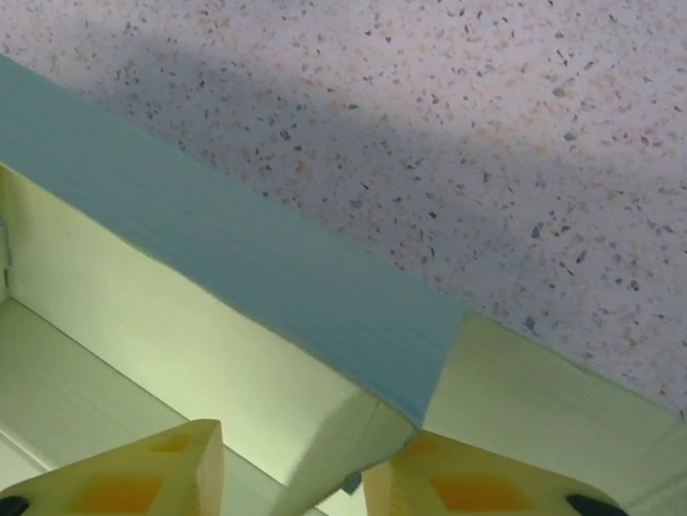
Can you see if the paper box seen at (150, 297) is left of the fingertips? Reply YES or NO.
YES.
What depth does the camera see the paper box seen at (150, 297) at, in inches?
Approximately 6.0 inches.
